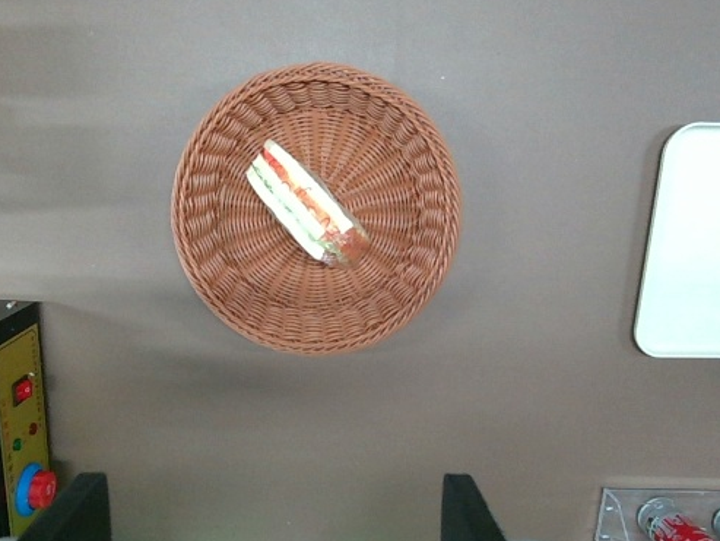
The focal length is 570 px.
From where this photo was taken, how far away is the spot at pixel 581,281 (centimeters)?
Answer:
About 67.2 cm
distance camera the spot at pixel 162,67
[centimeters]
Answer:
About 59.4 cm
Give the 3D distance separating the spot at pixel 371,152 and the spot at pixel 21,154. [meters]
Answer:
About 0.381 m
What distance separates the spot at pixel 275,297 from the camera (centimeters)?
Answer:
About 63.5 cm
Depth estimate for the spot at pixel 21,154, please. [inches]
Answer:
About 23.6 in
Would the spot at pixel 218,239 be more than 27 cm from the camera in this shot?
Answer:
Yes
